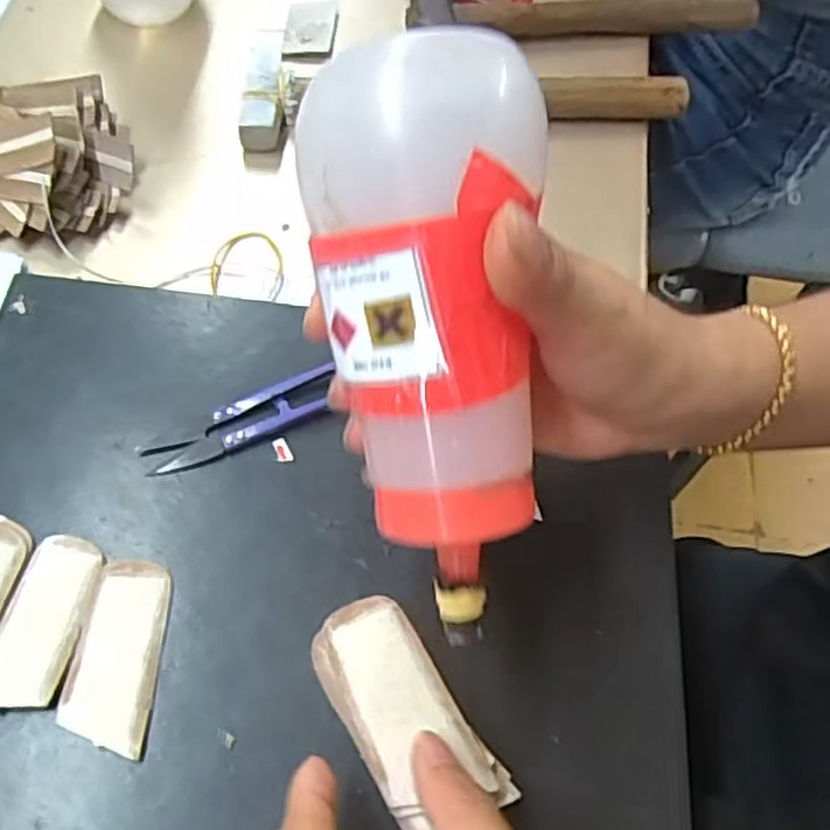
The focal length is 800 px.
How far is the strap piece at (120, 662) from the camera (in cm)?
29.4
